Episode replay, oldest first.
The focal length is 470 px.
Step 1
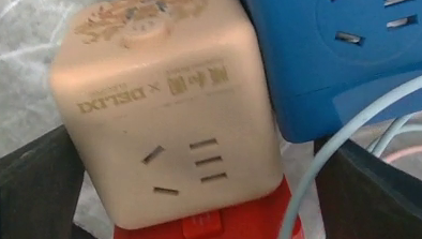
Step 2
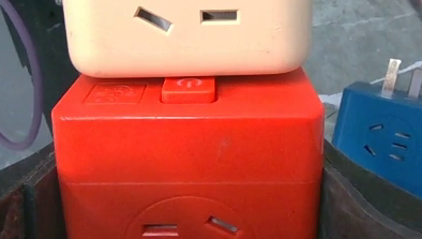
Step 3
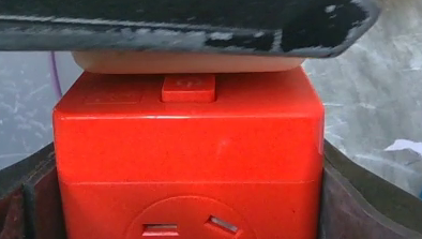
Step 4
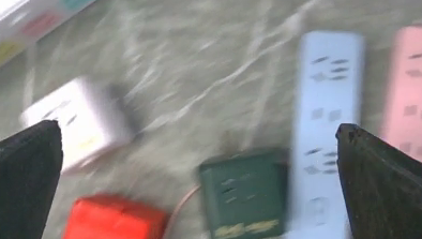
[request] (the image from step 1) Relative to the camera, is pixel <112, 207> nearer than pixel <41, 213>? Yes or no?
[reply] No
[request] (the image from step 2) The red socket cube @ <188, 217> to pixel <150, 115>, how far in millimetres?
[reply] 24
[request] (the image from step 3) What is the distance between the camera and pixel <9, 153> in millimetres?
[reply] 535
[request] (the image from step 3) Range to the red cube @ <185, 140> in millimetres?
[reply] 98
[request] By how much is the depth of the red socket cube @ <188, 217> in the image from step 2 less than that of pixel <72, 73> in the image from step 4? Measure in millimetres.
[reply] 304
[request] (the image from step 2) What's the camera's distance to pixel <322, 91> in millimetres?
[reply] 327
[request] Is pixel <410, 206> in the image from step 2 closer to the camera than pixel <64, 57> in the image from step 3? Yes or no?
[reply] Yes
